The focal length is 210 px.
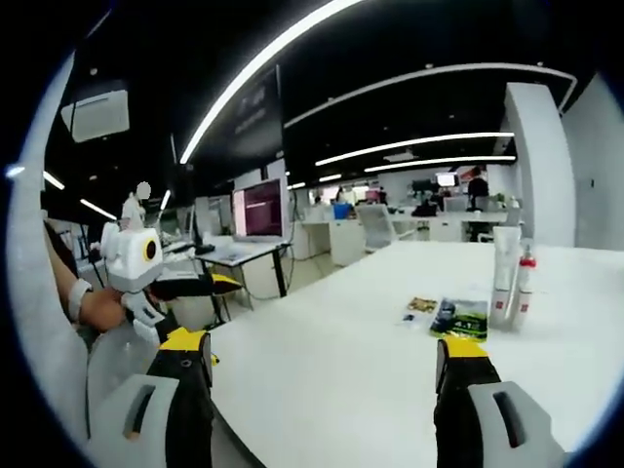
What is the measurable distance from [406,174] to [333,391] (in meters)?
5.927

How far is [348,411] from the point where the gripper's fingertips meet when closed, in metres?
0.165

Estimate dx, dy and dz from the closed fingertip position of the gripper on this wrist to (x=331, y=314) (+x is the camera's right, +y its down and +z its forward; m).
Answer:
(0.005, 0.107, 0.327)

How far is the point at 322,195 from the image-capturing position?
535.0 cm

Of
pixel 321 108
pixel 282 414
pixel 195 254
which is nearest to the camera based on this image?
pixel 282 414

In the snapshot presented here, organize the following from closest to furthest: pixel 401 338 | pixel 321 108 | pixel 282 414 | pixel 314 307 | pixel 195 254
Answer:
1. pixel 282 414
2. pixel 401 338
3. pixel 314 307
4. pixel 195 254
5. pixel 321 108

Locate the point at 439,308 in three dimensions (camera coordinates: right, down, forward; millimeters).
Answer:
(251, 142, 388)

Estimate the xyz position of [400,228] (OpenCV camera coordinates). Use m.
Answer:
(1.008, -0.204, 2.625)

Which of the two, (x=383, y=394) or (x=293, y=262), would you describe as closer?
(x=383, y=394)

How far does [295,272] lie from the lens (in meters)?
3.161

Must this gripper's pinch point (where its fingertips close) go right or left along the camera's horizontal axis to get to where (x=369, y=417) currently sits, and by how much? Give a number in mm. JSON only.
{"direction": "right", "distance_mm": 41}

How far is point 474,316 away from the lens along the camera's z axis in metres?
0.315

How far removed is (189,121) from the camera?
2.199 meters

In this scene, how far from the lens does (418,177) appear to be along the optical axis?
5.128 m

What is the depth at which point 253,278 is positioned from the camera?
1.959 m

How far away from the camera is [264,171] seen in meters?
0.815

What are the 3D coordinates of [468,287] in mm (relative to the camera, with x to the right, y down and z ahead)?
(390, 117, 453)

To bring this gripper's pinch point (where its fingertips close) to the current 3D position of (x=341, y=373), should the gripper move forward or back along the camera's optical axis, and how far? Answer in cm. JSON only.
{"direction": "forward", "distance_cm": 13.6}

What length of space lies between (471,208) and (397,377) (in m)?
3.674

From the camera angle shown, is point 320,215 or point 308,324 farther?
point 320,215

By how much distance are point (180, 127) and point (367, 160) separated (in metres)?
4.553

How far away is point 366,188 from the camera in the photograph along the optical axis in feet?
17.852

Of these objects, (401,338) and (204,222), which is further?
(204,222)

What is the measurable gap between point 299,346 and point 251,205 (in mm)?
645

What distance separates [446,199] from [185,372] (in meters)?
3.892

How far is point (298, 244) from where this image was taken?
3774 mm

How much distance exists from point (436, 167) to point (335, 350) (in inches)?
233.77
